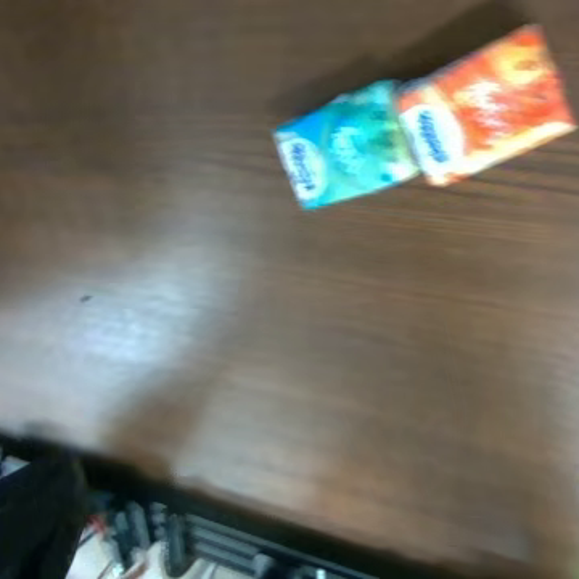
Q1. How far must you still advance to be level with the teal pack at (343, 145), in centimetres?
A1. 22.8 cm.

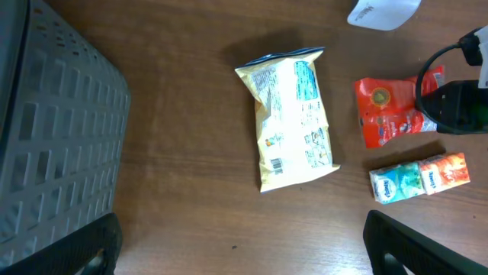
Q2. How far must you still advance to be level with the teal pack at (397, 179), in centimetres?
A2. 25.7 cm.

